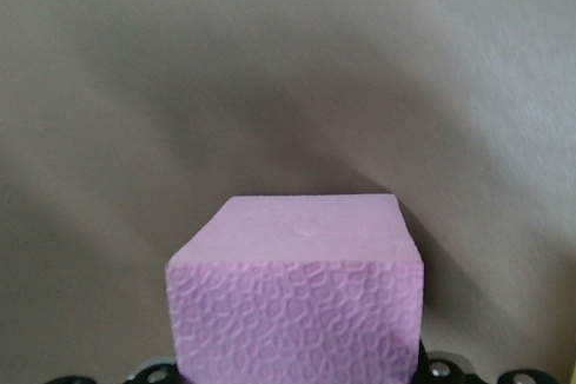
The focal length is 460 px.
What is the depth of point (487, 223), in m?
0.158
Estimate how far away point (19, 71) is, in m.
0.181
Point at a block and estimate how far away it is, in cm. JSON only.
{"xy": [296, 291], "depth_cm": 10.6}
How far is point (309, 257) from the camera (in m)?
0.107
